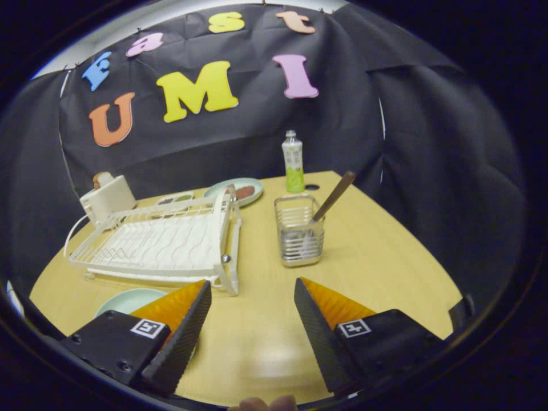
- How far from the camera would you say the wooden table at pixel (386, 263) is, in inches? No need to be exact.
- Close to 11 inches.
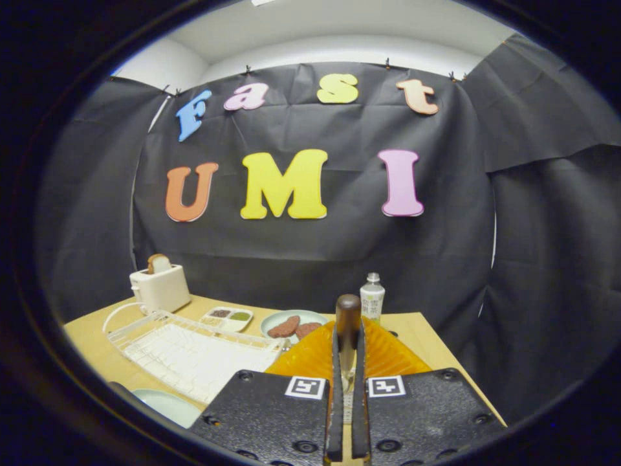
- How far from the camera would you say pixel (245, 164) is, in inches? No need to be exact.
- Close to 32 inches.
